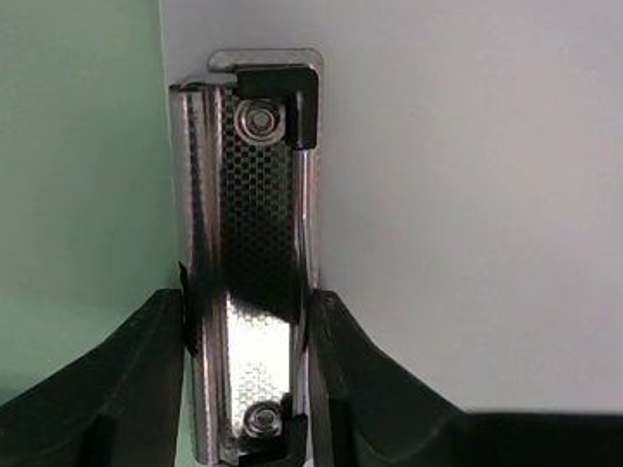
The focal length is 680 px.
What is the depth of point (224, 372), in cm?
14.8
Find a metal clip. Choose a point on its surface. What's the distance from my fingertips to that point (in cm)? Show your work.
Where the fingertips would meet: at (244, 302), depth ≈ 14.9 cm
Metal clip: at (244, 120), depth ≈ 12.7 cm
Forward = object depth - fingertip depth = 12.7 - 14.9 = -2.2 cm
Right of the fingertips ≈ 0.1 cm
Down from the fingertips ≈ -3.7 cm
Total distance = √(forward² + right² + down²) = √((-2.2)² + 0.1² + (-3.7)²) = 4.3 cm
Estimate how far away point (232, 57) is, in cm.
12.7
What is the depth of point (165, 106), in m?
0.134
